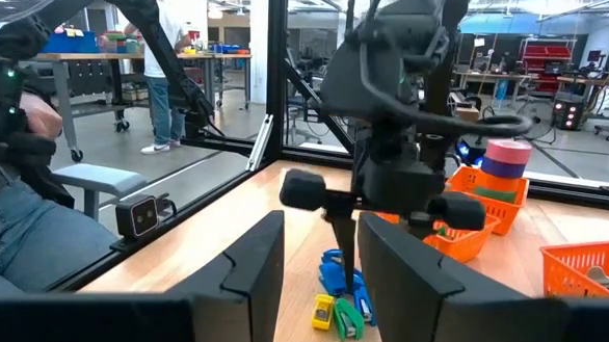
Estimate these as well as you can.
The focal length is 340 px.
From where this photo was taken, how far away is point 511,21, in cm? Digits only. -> 397.9
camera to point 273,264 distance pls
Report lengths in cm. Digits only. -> 8.0
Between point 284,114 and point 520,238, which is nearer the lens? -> point 520,238
